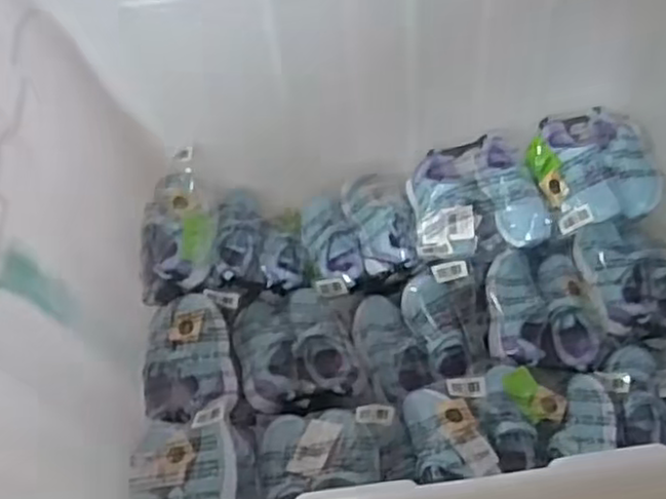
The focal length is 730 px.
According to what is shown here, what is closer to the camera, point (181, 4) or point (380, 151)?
point (181, 4)

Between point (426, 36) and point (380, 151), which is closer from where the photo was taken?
point (426, 36)

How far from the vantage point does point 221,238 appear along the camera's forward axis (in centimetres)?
111.0

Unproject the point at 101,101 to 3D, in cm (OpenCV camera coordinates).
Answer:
(-30.6, -19.5, 103.2)

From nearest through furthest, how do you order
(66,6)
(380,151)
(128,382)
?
(66,6) < (128,382) < (380,151)

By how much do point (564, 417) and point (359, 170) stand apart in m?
0.498

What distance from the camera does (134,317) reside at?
1.099 m

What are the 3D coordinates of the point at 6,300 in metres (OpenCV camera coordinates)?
(-0.328, 0.054, 0.774)

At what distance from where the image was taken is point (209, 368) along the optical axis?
3.325ft

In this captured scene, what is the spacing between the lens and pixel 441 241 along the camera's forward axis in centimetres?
105.1

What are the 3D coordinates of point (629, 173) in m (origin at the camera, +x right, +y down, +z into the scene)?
(0.441, -0.112, 1.060)

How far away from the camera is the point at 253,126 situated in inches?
44.62

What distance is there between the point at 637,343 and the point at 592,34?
0.435 metres

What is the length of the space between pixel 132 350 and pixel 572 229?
656 millimetres

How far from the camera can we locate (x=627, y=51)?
100.1 cm

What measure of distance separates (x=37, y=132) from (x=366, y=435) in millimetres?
546

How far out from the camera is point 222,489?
35.16 inches

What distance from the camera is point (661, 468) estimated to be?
1.475 feet

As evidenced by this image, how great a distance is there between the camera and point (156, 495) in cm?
92.0

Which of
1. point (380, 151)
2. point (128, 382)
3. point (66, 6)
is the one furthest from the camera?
point (380, 151)

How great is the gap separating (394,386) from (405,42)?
46.6cm

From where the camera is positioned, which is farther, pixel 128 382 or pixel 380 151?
pixel 380 151

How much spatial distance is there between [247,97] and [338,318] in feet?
1.133
